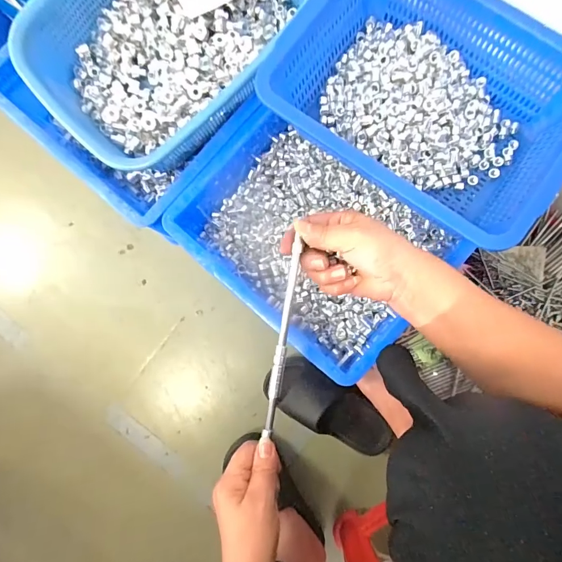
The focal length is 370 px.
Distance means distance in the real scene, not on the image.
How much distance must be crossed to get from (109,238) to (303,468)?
615 mm

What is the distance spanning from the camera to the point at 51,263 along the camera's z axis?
32.95 inches

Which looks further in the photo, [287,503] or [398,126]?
[287,503]

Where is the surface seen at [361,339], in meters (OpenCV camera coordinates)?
(0.103, 0.075, 0.457)

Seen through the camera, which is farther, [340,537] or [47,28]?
[340,537]

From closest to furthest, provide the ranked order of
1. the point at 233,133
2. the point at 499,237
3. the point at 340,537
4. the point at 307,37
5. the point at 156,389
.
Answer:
the point at 499,237, the point at 307,37, the point at 233,133, the point at 340,537, the point at 156,389

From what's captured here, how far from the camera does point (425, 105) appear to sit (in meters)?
0.416

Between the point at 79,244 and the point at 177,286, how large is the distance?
0.235 meters

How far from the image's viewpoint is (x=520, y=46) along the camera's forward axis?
38.7 centimetres

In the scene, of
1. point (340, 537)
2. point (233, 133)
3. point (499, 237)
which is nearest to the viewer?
point (499, 237)

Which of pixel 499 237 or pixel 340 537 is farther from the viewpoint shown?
pixel 340 537

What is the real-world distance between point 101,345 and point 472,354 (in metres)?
0.729

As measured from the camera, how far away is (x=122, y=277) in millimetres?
812

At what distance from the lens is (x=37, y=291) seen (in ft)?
2.740

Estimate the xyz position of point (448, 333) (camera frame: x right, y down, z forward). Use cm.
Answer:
(15.5, 4.9, 32.6)

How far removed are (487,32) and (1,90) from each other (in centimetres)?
61.2

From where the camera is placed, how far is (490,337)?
1.037 feet

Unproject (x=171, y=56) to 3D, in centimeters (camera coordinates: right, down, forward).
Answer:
(-13.8, -28.9, 50.9)

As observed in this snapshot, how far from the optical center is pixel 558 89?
0.383 m

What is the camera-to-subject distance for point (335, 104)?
1.483 feet

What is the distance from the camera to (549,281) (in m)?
0.553

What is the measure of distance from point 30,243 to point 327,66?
2.389ft

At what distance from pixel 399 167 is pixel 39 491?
36.37 inches
